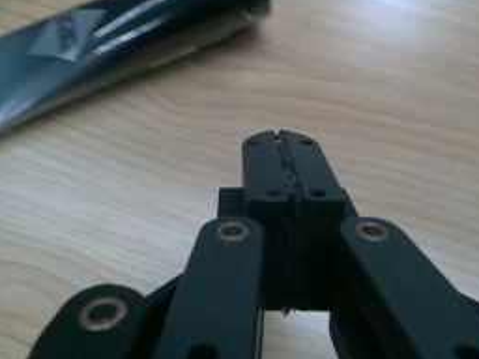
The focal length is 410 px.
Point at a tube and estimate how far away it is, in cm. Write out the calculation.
Location: (118, 30)
Endpoints: (90, 2), (122, 79)
Size in the image = sqrt((122 - 90)**2 + (79 - 2)**2) = 83 px
Physical size ~ 3.8 cm
Distance from the camera = focal length * physical size / size in the image = 410 * 3.8 / 83 = 18.8 cm
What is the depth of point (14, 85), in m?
0.169
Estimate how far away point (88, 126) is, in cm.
17.4
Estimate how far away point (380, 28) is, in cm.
21.1
